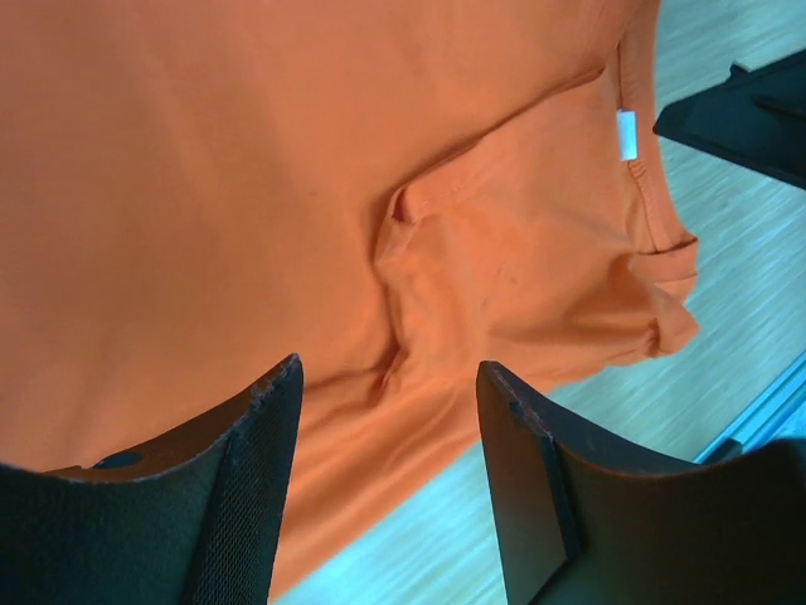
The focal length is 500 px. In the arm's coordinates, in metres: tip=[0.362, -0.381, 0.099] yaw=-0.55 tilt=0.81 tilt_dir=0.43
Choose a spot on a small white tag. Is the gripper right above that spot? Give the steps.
Small white tag: pixel (627, 132)
Going straight down, the gripper lands at: (307, 315)
Offset right in the image ~ 0.194 m
Offset up in the image ~ 0.085 m
Image right, in the arm's axes = (cos(yaw), sin(yaw)) = (cos(-0.55), sin(-0.55)) = (0.853, -0.523)
Image up, in the arm's axes = (-sin(yaw), cos(yaw)) = (0.523, 0.853)
Move = offset right * image right + offset up * image up = 0.194 * (0.853, -0.523) + 0.085 * (0.523, 0.853) = (0.210, -0.029) m
New position = tip + move = (0.362, -0.381) + (0.210, -0.029) = (0.572, -0.410) m
Length of the move = sqrt(0.210**2 + (-0.029)**2) = 0.212 m
Lined up (within 0.02 m)? 0.212 >= 0.02, so no
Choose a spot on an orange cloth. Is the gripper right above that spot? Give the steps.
Orange cloth: pixel (208, 154)
Going straight down, the gripper lands at: (307, 315)
Offset right in the image ~ -0.036 m
Offset up in the image ~ 0.064 m
Image right, in the arm's axes = (cos(yaw), sin(yaw)) = (cos(-0.55), sin(-0.55)) = (0.853, -0.523)
Image up, in the arm's axes = (-sin(yaw), cos(yaw)) = (0.523, 0.853)
Move = offset right * image right + offset up * image up = -0.036 * (0.853, -0.523) + 0.064 * (0.523, 0.853) = (0.003, 0.073) m
New position = tip + move = (0.362, -0.381) + (0.003, 0.073) = (0.365, -0.308) m
Length of the move = sqrt(0.003**2 + 0.073**2) = 0.073 m
Lined up (within 0.02 m)? 0.073 >= 0.02, so no
